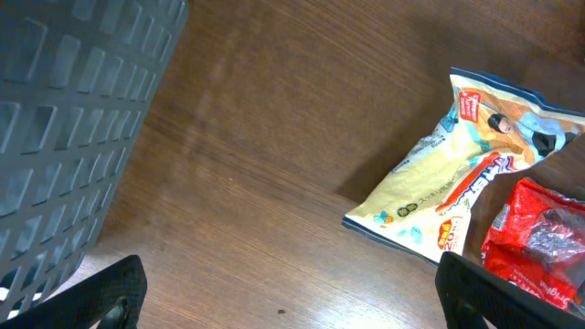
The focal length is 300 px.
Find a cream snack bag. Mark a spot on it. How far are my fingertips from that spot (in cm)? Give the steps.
Where the fingertips would meet: at (290, 270), depth: about 9.5 cm
Cream snack bag: at (503, 129), depth: about 23.6 cm
Forward = object depth - fingertip depth = 23.6 - 9.5 = 14.1 cm
Right of the fingertips: about 16.9 cm
Down from the fingertips: about -6.2 cm
Straight-line distance = sqrt(forward^2 + right^2 + down^2) = sqrt(14.1^2 + 16.9^2 + (-6.2)^2) = 22.9 cm
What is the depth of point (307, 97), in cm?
31.5
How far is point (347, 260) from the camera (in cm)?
33.4
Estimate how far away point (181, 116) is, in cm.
31.4
